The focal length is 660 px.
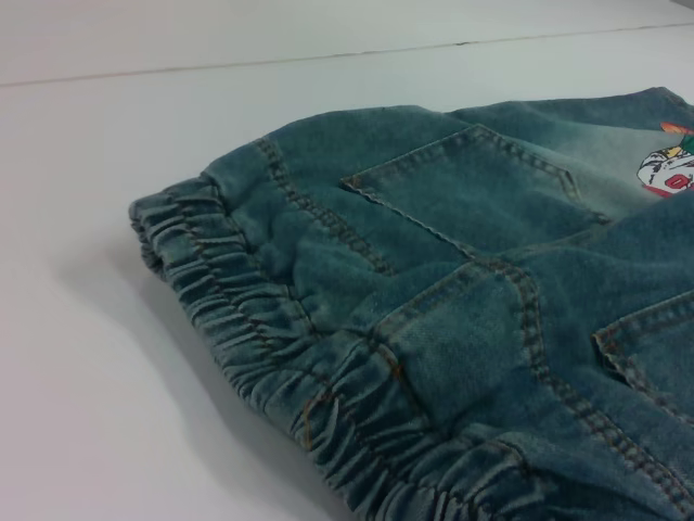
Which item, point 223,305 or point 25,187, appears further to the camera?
point 25,187

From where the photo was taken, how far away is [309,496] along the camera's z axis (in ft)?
0.784

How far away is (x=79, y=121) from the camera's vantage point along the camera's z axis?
0.421m

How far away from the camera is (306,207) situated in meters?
0.363

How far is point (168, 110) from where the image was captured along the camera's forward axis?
17.76 inches

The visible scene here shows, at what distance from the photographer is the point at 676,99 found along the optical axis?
573 mm

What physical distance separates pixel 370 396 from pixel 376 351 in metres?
0.019

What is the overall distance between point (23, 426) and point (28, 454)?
13 millimetres

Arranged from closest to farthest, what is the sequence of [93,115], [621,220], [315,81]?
[621,220]
[93,115]
[315,81]

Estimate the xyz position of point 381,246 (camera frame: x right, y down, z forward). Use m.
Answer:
(0.021, -0.009, 0.347)

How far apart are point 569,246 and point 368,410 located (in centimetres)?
14.0

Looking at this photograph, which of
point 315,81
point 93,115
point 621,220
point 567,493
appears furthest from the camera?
point 315,81

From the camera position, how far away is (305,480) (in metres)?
0.244

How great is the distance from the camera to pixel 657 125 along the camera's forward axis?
0.536 metres

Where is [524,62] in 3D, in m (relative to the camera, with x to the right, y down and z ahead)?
(0.177, -0.194, 0.640)

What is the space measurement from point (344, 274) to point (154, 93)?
23.0 centimetres

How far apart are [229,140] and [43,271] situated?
16.3 cm

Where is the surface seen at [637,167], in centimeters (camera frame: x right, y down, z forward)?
(20.7, -6.7, 46.5)

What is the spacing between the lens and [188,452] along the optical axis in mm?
245

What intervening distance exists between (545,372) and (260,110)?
11.34 inches

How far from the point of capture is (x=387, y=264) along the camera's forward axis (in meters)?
0.335

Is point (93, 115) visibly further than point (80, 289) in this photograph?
Yes

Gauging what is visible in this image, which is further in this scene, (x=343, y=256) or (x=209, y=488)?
(x=343, y=256)
